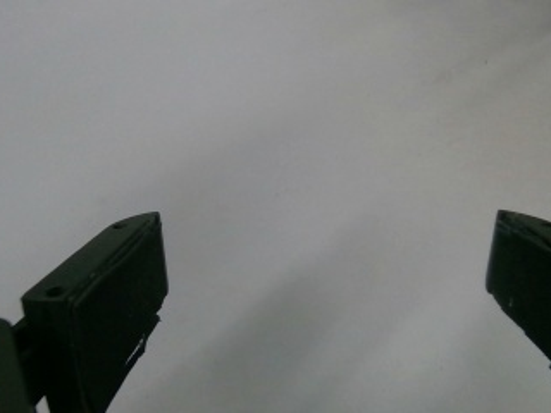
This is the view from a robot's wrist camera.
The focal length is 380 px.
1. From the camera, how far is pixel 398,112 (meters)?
0.207 meters
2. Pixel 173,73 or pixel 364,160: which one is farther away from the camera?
Pixel 173,73
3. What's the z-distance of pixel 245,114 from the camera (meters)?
0.209 meters
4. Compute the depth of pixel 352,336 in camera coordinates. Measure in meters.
0.144 meters
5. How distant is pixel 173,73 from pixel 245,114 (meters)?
0.059 meters
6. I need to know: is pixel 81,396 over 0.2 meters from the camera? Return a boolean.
False
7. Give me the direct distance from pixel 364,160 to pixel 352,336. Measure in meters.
0.088 meters
